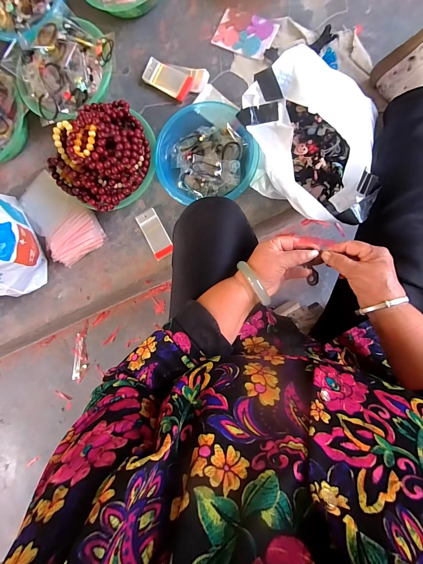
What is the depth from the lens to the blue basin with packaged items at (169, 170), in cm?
63.8
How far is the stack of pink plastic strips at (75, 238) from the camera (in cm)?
68.3
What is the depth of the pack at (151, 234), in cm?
69.1
